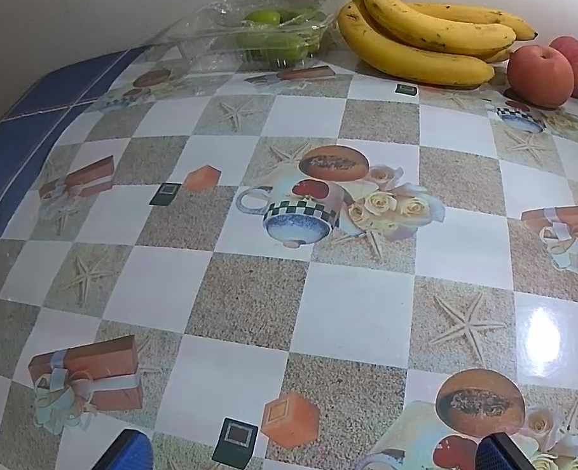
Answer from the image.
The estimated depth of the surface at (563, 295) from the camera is 21.0 cm.
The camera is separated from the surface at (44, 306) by 25.6 cm.
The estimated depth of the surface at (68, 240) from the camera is 29.5 cm.
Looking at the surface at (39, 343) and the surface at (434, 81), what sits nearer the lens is the surface at (39, 343).
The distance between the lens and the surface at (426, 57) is 34.8 cm.
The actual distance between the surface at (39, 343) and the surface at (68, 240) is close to 9.4 cm.
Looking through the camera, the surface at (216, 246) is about 26.6 cm away.
